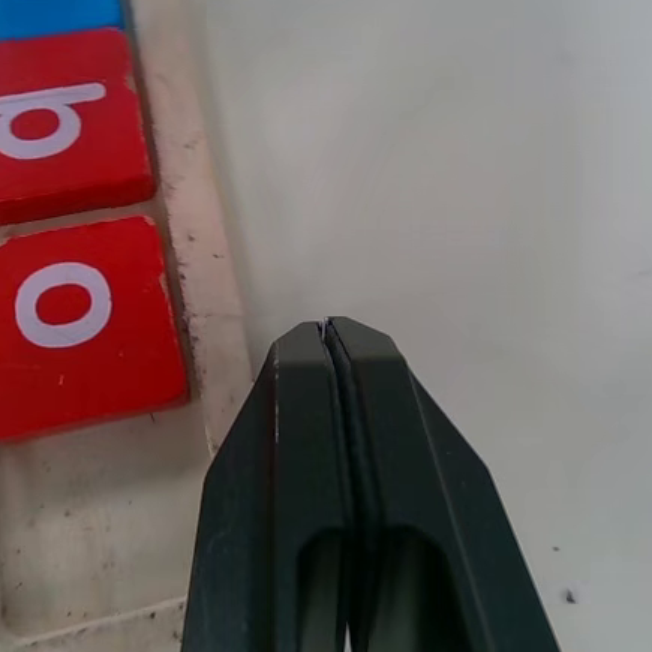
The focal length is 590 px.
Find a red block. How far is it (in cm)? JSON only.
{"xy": [68, 314], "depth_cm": 9.3}
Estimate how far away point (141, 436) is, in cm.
9.6
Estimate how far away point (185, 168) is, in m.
0.109
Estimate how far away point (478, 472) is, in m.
0.065
